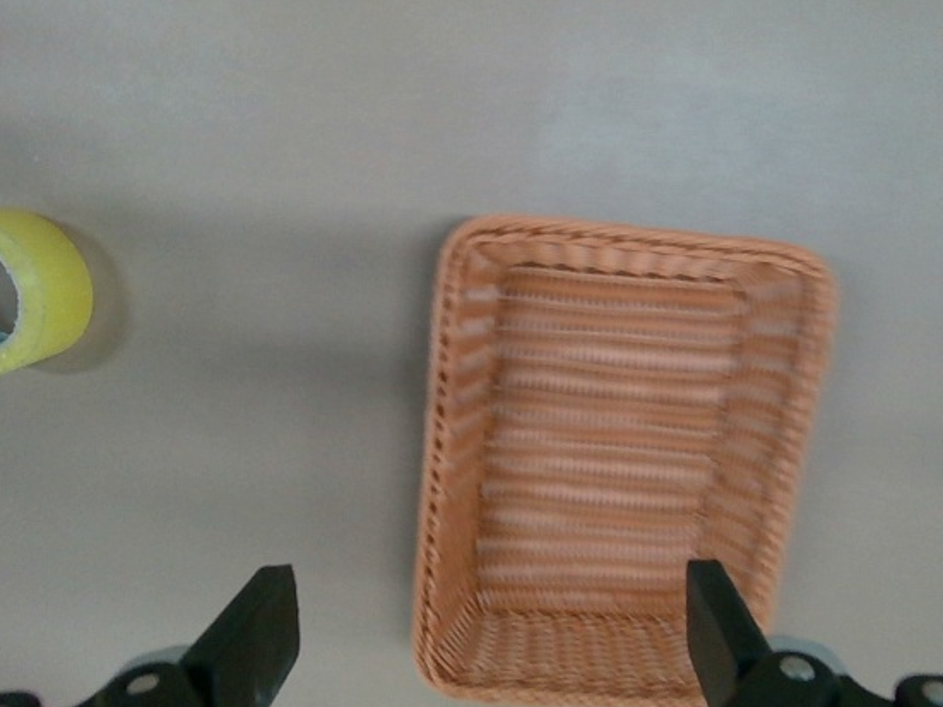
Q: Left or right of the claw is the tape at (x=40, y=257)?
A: Confirmed: left.
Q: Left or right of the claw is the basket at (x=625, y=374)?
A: Confirmed: right.
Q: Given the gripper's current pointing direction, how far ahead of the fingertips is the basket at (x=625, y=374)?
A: Close to 311 mm.
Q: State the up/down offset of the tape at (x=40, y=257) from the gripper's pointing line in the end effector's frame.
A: Looks like 78 mm up.
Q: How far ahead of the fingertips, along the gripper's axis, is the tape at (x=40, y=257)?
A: Something like 272 mm.
